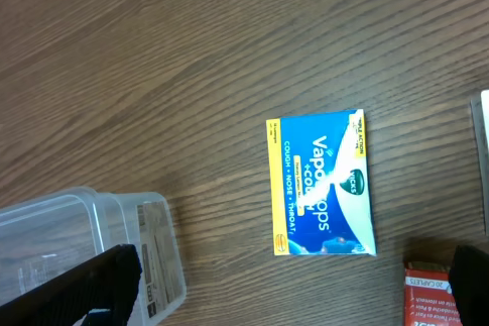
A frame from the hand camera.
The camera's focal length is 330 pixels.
Operator: How far to go forward till I'm level with the container at (38, 236)?
a: 15.4cm b: 21.7cm
Robot: b
Operator: Should the end effector go left or right so it's aligned with the container at (38, 236)?
a: right b: left
Robot: b
